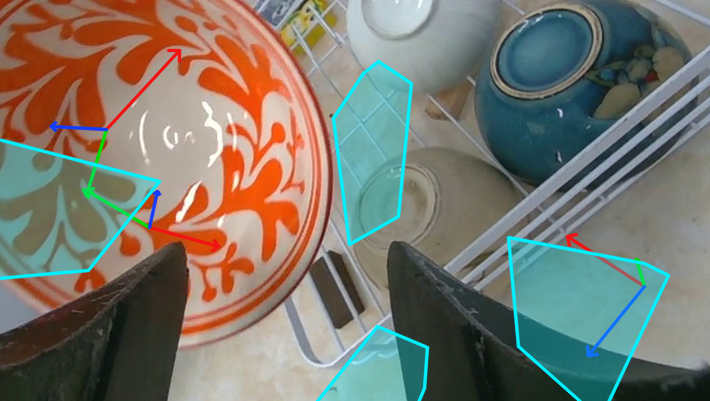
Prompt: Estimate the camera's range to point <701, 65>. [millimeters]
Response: 223 mm

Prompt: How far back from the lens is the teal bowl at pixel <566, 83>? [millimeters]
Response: 277 mm

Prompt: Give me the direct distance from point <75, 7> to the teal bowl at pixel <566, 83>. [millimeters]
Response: 237 mm

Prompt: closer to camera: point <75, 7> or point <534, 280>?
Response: point <75, 7>

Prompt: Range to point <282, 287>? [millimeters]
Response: 149 mm

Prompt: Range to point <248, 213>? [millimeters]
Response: 166 mm

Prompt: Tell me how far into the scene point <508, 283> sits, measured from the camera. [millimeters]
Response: 326 mm

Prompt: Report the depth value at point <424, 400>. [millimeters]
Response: 114 mm

